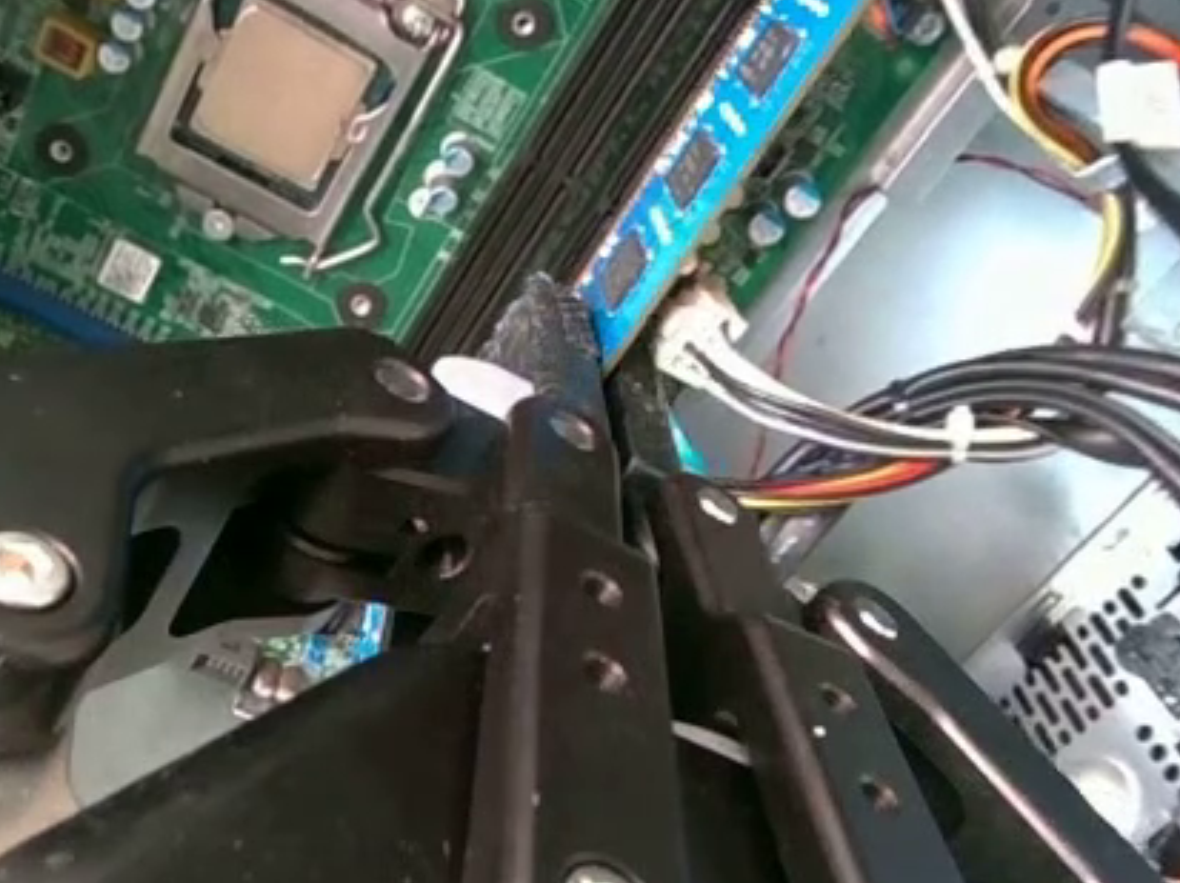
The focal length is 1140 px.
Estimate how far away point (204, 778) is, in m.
0.070
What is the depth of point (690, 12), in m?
0.232
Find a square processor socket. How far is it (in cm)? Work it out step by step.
Position in the image: (292, 135)
Opposite edges: (212, 58), (350, 133)
Apparent size = sqrt((350 - 212)^2 + (133 - 58)^2) = 157 px
Actual size: about 3.2 cm
Depth = focal length * actual size / apparent size = 1140 * 3.2 / 157 = 23.2 cm
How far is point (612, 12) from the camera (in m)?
0.234
